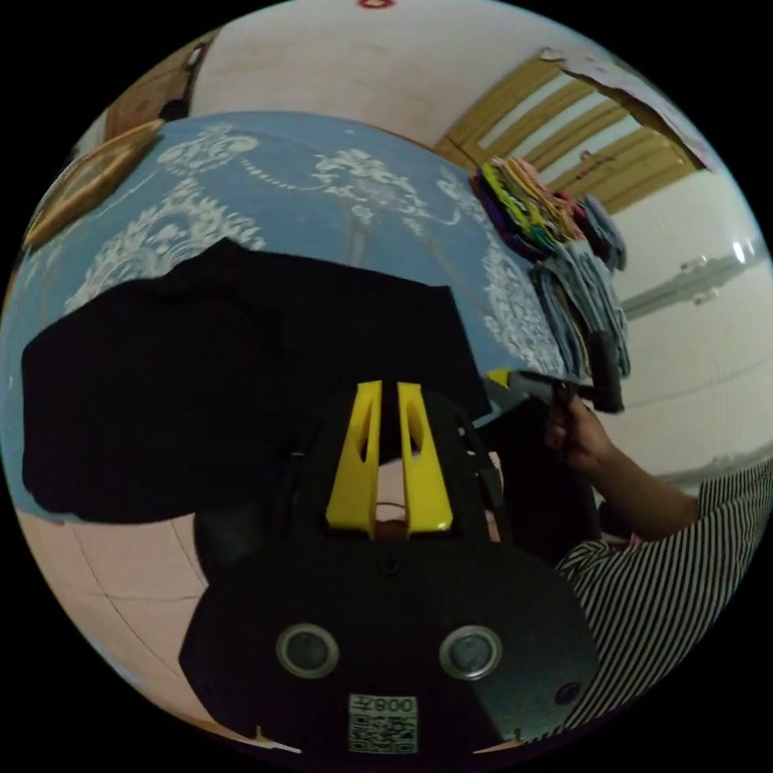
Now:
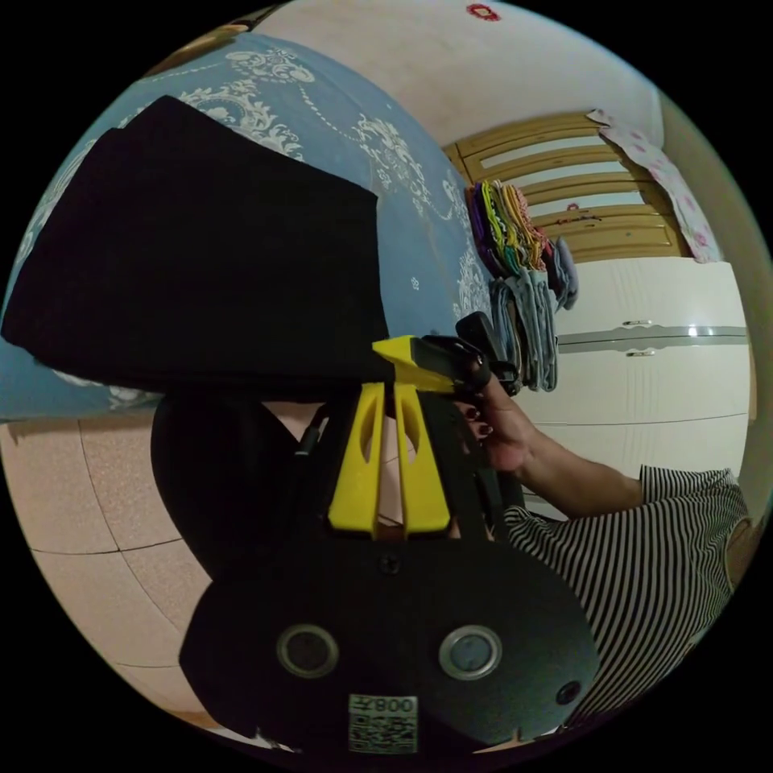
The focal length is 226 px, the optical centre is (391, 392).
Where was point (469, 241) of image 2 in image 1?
[489, 234]
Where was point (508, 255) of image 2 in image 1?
[538, 235]
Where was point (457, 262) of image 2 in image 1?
[480, 266]
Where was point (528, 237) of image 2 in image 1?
[551, 207]
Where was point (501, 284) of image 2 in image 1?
[541, 269]
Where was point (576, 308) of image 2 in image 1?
[631, 266]
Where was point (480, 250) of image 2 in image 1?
[506, 240]
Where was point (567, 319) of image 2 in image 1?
[626, 280]
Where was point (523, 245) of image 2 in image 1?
[549, 218]
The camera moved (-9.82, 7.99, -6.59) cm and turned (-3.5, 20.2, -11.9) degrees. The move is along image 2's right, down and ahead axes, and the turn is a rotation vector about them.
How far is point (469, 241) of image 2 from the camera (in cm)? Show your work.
Same point in image 1: (489, 234)
Lens distortion: too large to triangulate
Depth by eye ≈ 77.8 cm
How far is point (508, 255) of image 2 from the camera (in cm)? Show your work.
Same point in image 1: (538, 235)
Lens distortion: too large to triangulate
Depth by eye ≈ 80.7 cm
